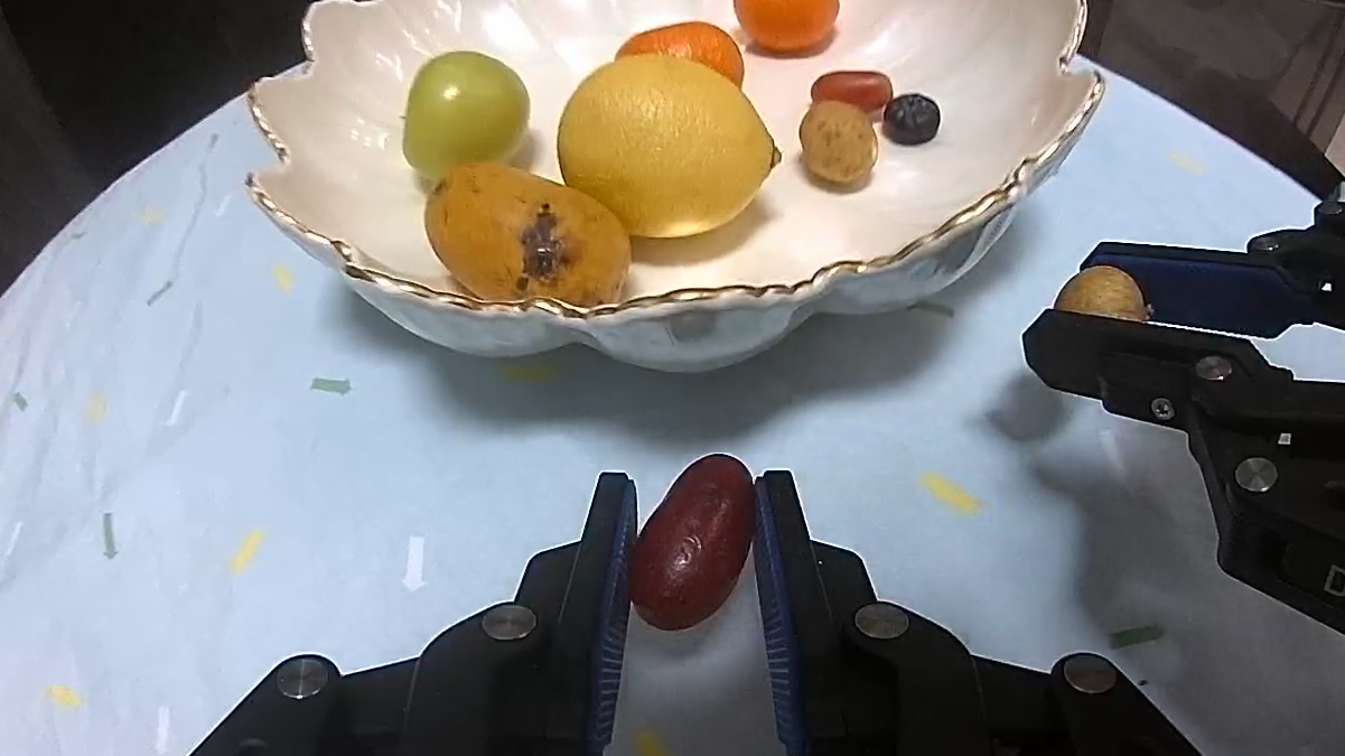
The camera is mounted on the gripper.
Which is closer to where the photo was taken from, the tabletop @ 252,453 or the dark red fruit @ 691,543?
The dark red fruit
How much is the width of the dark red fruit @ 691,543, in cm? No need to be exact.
Around 2 centimeters
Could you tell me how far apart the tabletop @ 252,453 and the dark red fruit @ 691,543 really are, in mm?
Around 151 millimeters
